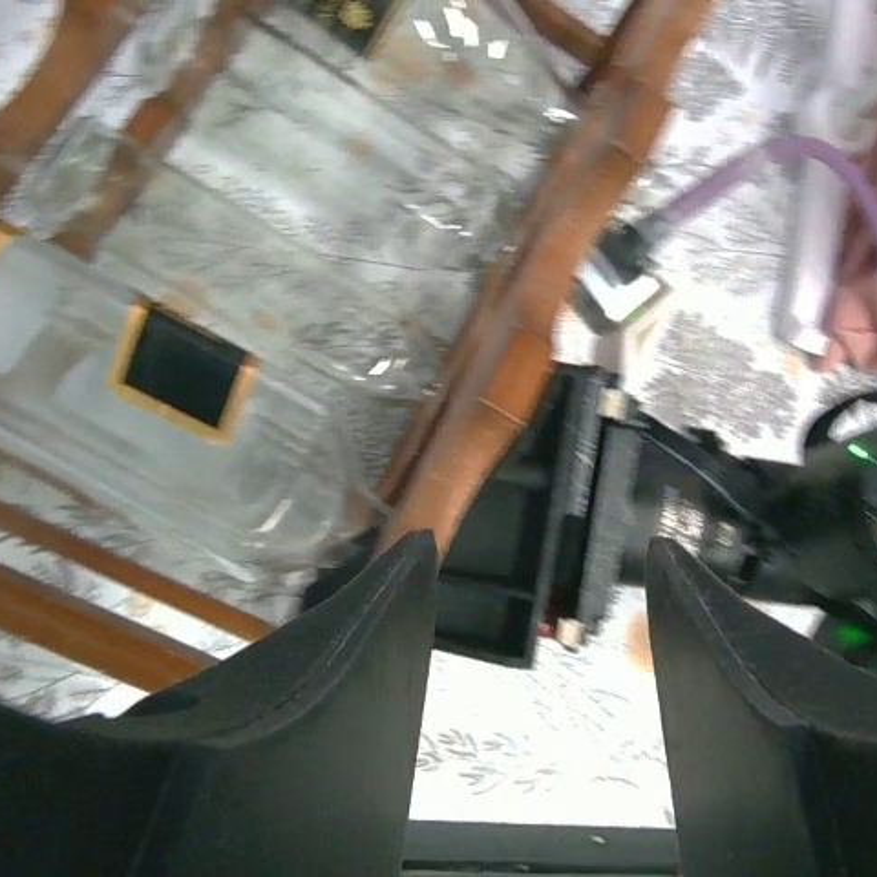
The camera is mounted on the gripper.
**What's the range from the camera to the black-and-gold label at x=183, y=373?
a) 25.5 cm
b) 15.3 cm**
a)

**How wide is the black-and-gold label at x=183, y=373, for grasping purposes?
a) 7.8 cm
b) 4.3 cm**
b)

